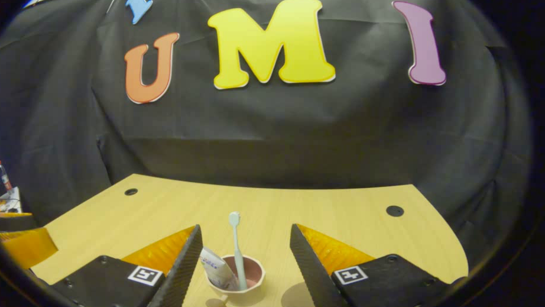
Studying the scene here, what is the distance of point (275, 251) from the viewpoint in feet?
1.040

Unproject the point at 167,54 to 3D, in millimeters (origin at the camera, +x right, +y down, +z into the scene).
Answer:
(-341, -380, 486)

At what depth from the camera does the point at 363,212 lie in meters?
0.430

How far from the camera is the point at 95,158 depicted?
2.008ft

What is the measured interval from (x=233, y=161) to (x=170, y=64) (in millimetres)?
424

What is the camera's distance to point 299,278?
251 millimetres

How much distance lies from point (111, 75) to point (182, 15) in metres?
0.443

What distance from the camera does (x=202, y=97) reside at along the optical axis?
20.41 inches

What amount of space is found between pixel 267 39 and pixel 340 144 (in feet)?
1.289

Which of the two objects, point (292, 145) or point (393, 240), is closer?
point (393, 240)

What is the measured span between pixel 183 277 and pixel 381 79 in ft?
1.866

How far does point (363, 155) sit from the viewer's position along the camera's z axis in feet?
1.702

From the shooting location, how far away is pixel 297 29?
0.421m

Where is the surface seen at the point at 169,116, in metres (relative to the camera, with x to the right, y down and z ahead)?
(-0.333, -0.135, 0.545)

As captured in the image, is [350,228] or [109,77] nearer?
[350,228]

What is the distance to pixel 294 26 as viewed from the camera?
41.8cm

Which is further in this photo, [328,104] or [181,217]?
[328,104]
